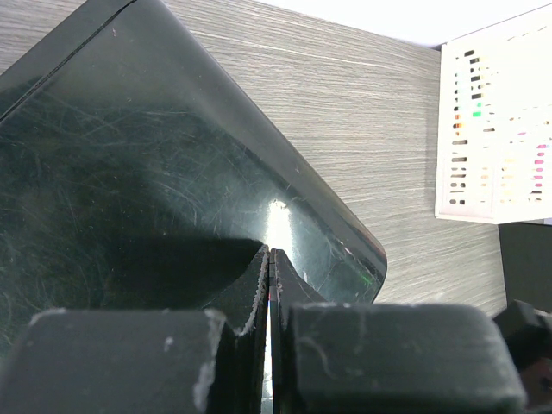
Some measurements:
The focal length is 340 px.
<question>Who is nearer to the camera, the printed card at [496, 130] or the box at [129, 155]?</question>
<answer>the box</answer>
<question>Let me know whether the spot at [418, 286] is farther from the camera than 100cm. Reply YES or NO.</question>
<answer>NO</answer>
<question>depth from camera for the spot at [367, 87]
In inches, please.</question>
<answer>16.2in</answer>
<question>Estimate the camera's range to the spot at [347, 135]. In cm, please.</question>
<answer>40.1cm</answer>
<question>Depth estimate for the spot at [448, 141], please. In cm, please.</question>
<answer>49.1cm</answer>
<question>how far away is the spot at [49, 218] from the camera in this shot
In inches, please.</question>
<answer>5.1in</answer>
